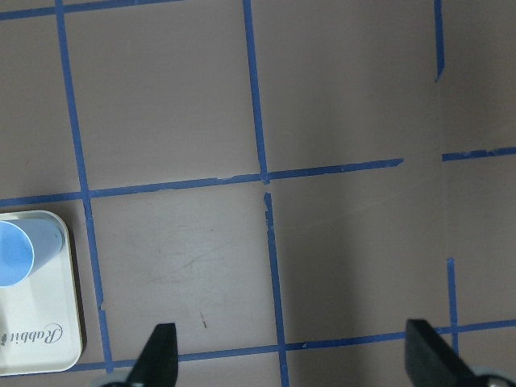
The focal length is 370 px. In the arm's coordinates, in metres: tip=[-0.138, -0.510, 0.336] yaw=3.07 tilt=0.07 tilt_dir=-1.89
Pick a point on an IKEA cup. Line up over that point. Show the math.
IKEA cup: at (31, 242)
Spot straight below the gripper: (267, 225)
Error right in the picture ≈ -0.269 m
Error up in the picture ≈ -0.002 m
Picture right, in the arm's axes = (cos(yaw), sin(yaw)) = (cos(3.07), sin(3.07)) = (-0.997, 0.072)
Picture up, in the arm's axes = (-sin(yaw), cos(yaw)) = (-0.072, -0.997)
Move = error right * picture right + error up * picture up = -0.269 * (-0.997, 0.072) + (-0.002) * (-0.072, -0.997) = (0.268, -0.017) m
New position = tip + move = (-0.138, -0.510) + (0.268, -0.017) = (0.130, -0.527) m
Distance to move = sqrt(0.268^2 + (-0.017)^2) = 0.269 m
Lined up before moving (within 0.02 m)? 0.269 >= 0.02, so no
